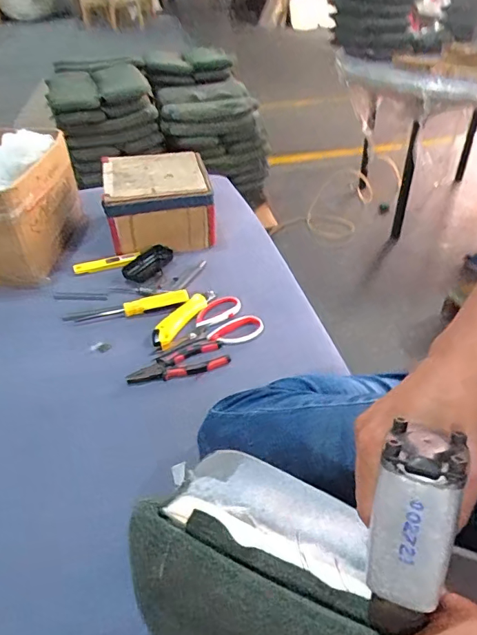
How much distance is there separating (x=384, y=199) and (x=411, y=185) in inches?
15.86

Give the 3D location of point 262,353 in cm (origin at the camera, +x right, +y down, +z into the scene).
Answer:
(3.8, 5.8, 74.1)

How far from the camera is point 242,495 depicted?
359 millimetres

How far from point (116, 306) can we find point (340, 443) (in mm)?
520

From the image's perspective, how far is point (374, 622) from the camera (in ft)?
0.928

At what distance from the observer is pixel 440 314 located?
6.468 ft

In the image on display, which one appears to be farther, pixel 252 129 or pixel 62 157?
pixel 252 129

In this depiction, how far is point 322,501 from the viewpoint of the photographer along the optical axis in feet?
1.202

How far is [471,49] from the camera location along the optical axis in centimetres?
181.1

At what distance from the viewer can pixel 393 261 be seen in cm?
230.7

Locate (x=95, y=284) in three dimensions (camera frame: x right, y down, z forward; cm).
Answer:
(-27.5, -6.4, 88.7)

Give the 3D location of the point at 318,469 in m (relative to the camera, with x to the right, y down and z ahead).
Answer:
(0.078, 0.149, 0.450)

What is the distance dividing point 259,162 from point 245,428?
2.049 m

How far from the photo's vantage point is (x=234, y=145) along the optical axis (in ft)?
7.419

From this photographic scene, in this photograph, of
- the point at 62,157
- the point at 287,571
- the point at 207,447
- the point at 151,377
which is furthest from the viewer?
the point at 62,157

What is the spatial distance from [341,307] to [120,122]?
129.3 cm

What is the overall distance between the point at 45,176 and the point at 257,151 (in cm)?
161.8

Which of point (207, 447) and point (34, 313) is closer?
point (207, 447)

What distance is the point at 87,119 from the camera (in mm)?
1925

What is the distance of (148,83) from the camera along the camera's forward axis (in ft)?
8.282

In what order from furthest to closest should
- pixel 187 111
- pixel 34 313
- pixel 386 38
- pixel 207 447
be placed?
1. pixel 187 111
2. pixel 386 38
3. pixel 34 313
4. pixel 207 447

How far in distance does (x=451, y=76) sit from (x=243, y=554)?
6.494 feet

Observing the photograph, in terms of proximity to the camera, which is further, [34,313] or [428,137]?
[428,137]
